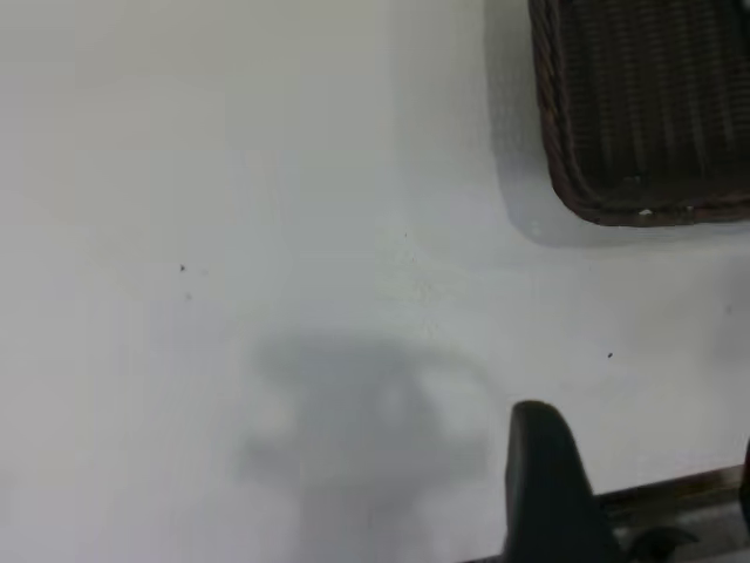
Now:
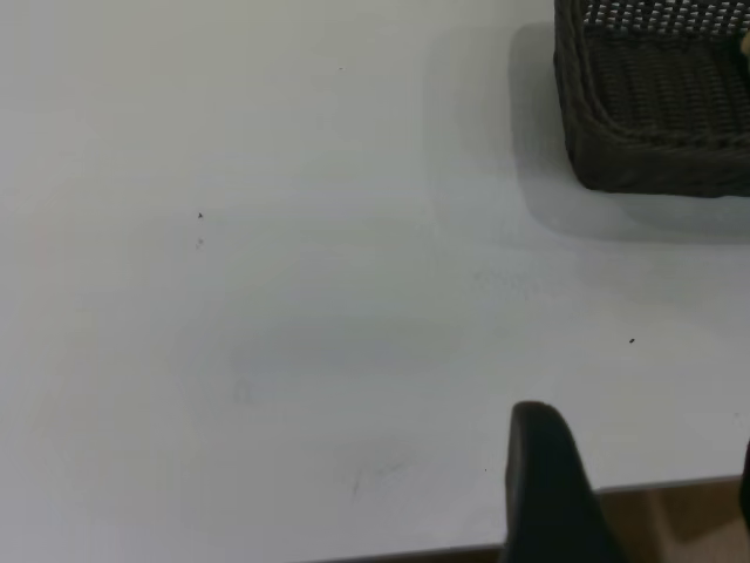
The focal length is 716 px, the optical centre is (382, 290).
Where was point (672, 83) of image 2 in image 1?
[663, 47]
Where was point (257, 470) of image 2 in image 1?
[281, 517]
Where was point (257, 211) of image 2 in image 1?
[238, 256]
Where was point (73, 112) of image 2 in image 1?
[22, 157]
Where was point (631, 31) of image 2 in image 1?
out of view
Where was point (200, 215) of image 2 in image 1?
[182, 267]
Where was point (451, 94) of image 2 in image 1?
[423, 82]
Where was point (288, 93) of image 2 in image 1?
[246, 103]
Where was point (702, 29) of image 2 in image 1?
out of view
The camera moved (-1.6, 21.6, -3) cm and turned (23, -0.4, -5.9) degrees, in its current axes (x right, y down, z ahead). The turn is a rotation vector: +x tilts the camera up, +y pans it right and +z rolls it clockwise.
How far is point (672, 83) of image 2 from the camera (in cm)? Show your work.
Match in image 1: (663, 47)
Lens distortion: small
With the camera's turn undone = (663, 47) rotated by (-23, 0.4, 5.9) degrees = (665, 371)
Disparity in y = 371 - 83 = 288 px
Pixels from centre = 371 - 290 = 81 px
Depth = (focal length * move down - pixels from centre * move ahead) / disparity = (716 * 21.6 - 81 * (-3)) / 288 = (15465.6 - (-243)) / 288 = 15708.6 / 288 = 54.5 cm
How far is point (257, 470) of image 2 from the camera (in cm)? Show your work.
Match in image 1: (281, 517)
Lens distortion: small
With the camera's turn undone = (281, 517) rotated by (-23, 0.4, 5.9) degrees = (216, 886)
Disparity in y = 886 - 470 = 416 px
Pixels from centre = 886 - 290 = 596 px
Depth = (focal length * move down - pixels from centre * move ahead) / disparity = (716 * 21.6 - 596 * (-3)) / 416 = (15465.6 - (-1788)) / 416 = 17253.6 / 416 = 41.5 cm
